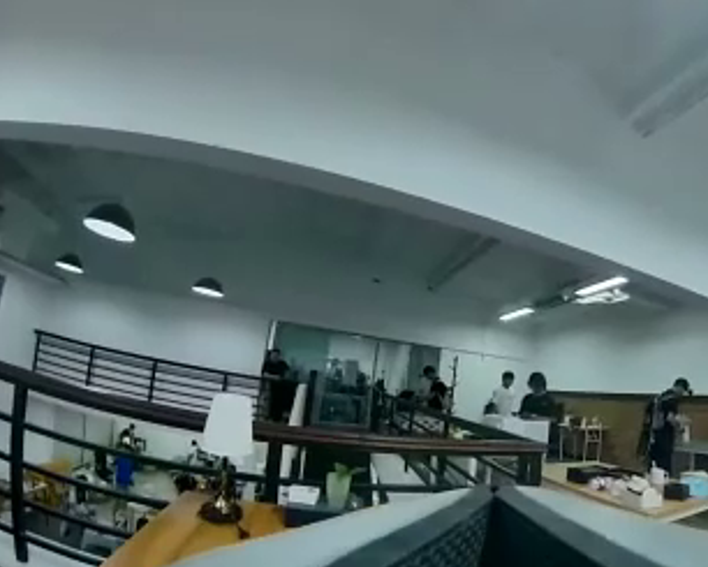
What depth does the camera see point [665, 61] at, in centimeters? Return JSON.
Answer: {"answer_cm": 168.6}
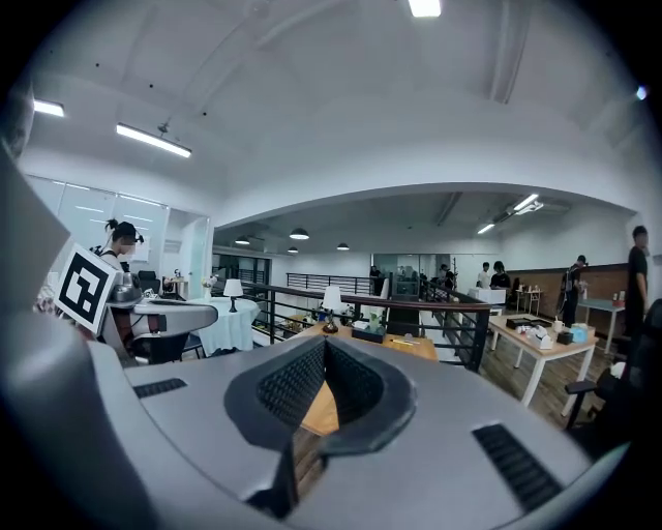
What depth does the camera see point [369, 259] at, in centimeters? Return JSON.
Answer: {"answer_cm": 645.0}
